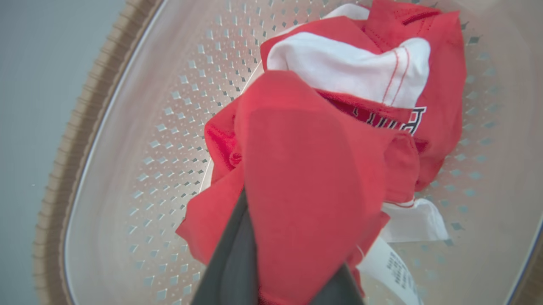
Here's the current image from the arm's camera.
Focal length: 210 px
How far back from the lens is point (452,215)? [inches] I'd estimate 6.3 in.
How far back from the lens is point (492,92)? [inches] I'd estimate 6.0 in.
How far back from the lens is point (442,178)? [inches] I'd estimate 7.1 in.
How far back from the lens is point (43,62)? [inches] I'd estimate 10.8 in.
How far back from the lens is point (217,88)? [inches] I'd estimate 6.4 in.
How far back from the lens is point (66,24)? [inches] I'd estimate 10.8 in.
